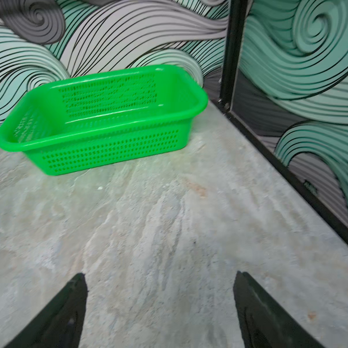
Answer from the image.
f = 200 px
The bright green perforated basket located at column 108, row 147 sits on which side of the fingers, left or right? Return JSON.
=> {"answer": "left"}
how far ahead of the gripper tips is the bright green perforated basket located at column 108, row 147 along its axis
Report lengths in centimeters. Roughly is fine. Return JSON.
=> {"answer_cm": 27}
